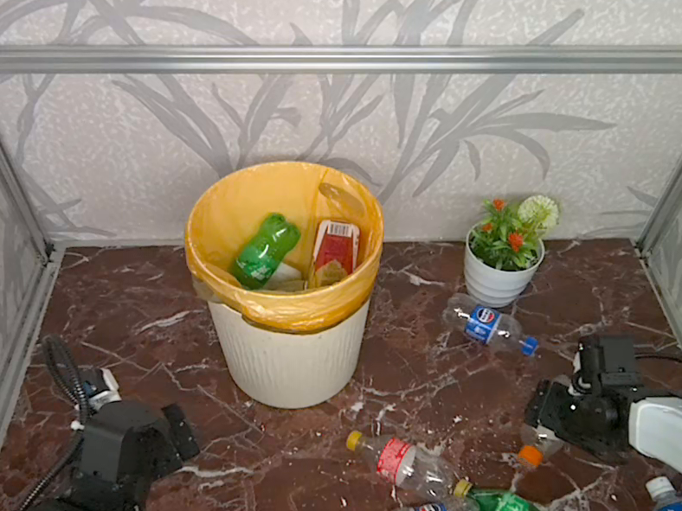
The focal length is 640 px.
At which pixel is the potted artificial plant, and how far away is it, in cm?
(505, 250), 103.6 cm
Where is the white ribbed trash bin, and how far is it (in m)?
(273, 367), 0.904 m
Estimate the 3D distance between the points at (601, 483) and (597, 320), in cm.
31.2
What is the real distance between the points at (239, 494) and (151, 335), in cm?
33.5
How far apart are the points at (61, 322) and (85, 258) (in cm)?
15.4
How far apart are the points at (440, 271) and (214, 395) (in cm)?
47.9
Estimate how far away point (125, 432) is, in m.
0.58
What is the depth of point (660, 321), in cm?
112.7
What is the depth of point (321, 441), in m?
0.97
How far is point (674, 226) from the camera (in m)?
1.19
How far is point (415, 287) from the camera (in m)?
1.17
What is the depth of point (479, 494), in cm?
91.6
